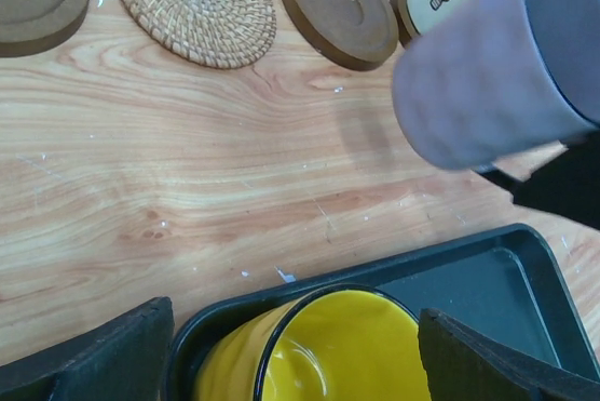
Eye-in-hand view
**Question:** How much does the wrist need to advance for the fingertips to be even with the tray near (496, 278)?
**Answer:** about 13.6 cm

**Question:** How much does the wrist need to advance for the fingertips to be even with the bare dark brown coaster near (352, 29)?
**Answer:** about 27.0 cm

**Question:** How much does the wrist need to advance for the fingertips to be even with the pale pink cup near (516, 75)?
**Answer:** about 9.7 cm

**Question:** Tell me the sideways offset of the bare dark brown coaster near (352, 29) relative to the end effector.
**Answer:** right 3.9 cm

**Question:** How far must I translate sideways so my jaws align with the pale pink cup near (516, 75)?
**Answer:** right 9.4 cm

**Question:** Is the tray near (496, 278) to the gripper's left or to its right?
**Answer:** right

